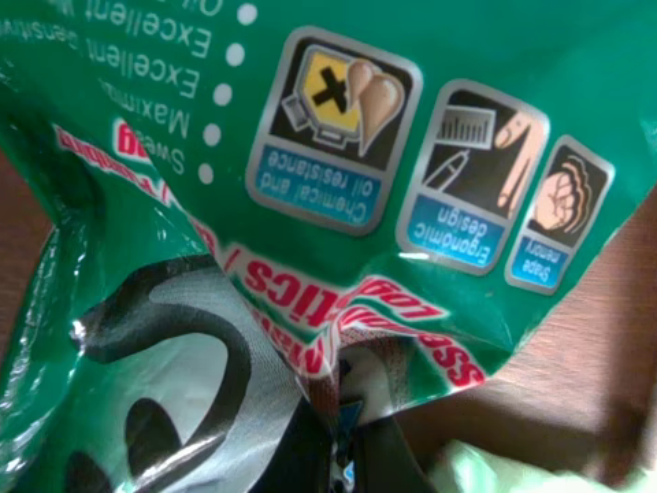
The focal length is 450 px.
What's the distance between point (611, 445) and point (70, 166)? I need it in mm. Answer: It comes to 259 mm.
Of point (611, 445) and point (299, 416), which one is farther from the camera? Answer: It would be point (611, 445).
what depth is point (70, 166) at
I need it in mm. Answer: Its depth is about 127 mm.
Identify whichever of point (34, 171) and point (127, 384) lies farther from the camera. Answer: Probably point (127, 384).
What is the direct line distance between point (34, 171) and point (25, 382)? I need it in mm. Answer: About 68 mm.
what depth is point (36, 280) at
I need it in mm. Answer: 144 mm or so.
